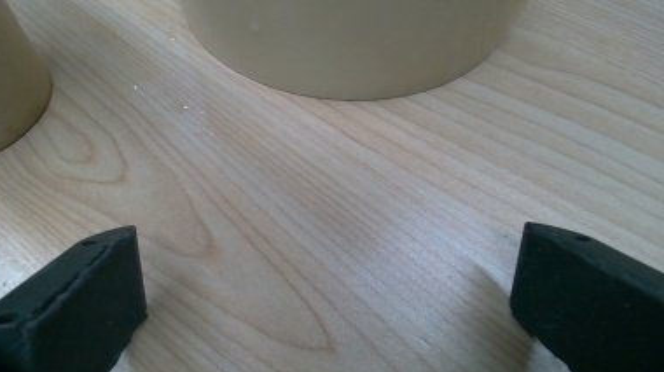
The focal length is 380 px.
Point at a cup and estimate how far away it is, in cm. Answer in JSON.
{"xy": [322, 48], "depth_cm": 10.9}
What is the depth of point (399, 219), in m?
0.11
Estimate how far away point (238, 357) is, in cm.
9.0
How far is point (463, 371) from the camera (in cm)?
8.9
